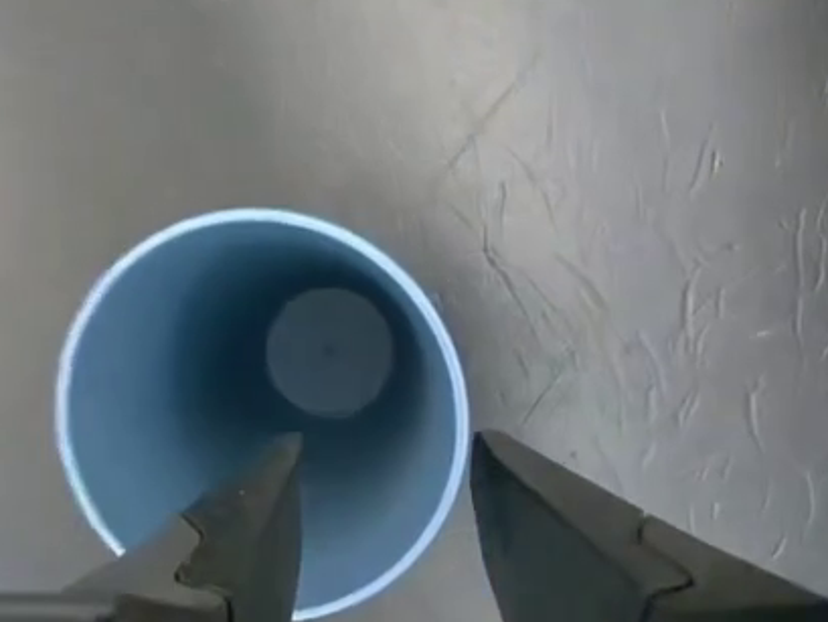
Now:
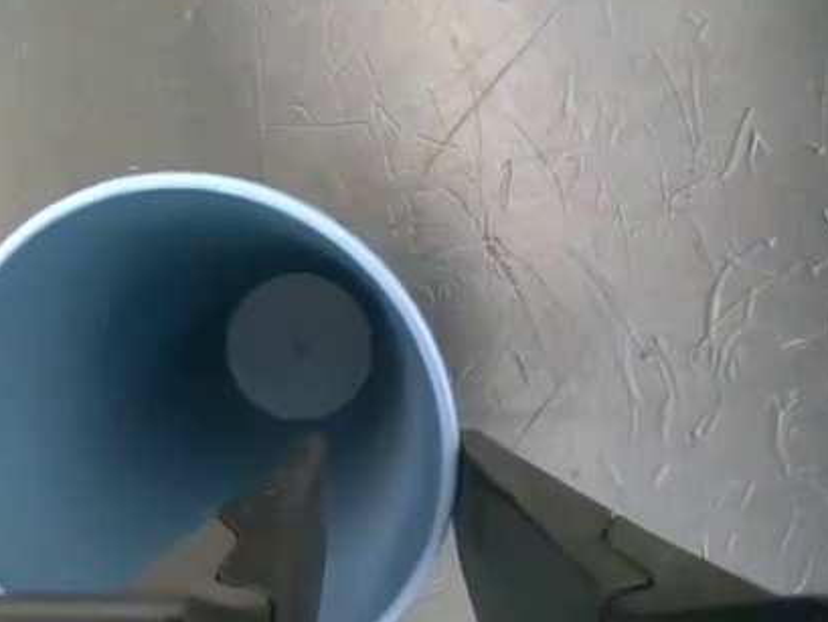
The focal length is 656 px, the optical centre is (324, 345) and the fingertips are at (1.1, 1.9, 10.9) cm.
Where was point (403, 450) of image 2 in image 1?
[421, 438]
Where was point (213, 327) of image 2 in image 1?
[254, 337]
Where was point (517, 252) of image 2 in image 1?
[513, 261]
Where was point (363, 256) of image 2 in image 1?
[384, 268]
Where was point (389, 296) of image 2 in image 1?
[408, 303]
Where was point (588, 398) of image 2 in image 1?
[581, 388]
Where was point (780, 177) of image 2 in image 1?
[740, 189]
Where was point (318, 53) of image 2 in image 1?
[334, 92]
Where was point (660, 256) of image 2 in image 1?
[639, 261]
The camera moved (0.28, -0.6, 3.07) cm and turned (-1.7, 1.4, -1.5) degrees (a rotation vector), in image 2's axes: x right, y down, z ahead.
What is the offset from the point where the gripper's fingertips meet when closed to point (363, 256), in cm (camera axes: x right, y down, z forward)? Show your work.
In image 1: (384, 268)
Lens distortion: small
With the camera's turn undone = (384, 268) rotated by (1.7, -1.4, 1.5) degrees = (370, 250)
Shift in x = 370 - 363 = 7 px, too small to triangulate
Estimated depth ≈ 9.0 cm
Right of the camera = (x - centre x) · depth / focal length = (363 - 324) · 9.0 / 656 = 0.5 cm
Down from the camera = (y - centre y) · depth / focal length = (256 - 345) · 9.0 / 656 = -1.2 cm
Offset = (right, down, depth) - fingertips = (0.5, -1.2, 9.0) - (1.1, 1.9, 10.9) = (-0.6, -3.1, -1.9) cm
If I closed now, would that point be between the fingertips? no
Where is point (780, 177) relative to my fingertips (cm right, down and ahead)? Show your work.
In image 1: (740, 189)
Lens distortion: small
With the camera's turn undone = (740, 189) rotated by (1.7, -1.4, 1.5) degrees = (725, 182)
Shift in x = 725 - 780 = -55 px
Pixels from centre = 725 - 324 = 401 px
Depth = (focal length · move right - pixels from centre · move ahead) / shift = (656 · 0.28 - 401 · 3.07) / (-55) = (183.68 - 1231.07) / (-55) = -1047.39 / (-55) = 19.0 cm
Right of the camera = (x - centre x) · depth / focal length = (780 - 324) · 19.0 / 656 = 13.2 cm
Down from the camera = (y - centre y) · depth / focal length = (177 - 345) · 19.0 / 656 = -4.9 cm
Offset = (right, down, depth) - fingertips = (13.2, -4.9, 19.0) - (1.1, 1.9, 10.9) = (12.1, -6.8, 8.1) cm
If I closed now, would that point be between the fingertips? no
